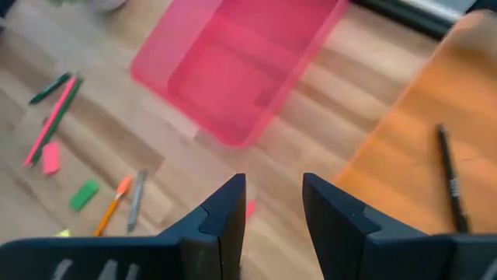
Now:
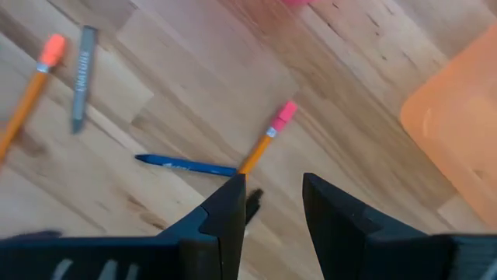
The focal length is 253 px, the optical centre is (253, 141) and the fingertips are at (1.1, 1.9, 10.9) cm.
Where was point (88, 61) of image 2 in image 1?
[140, 190]
